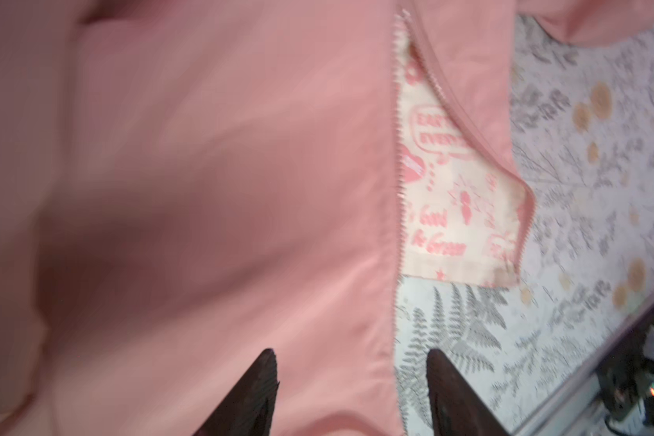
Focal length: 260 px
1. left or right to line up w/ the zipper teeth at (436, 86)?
right
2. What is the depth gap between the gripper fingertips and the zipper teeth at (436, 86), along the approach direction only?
13.9cm
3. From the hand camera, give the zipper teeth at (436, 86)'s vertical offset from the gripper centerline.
up by 8.0cm
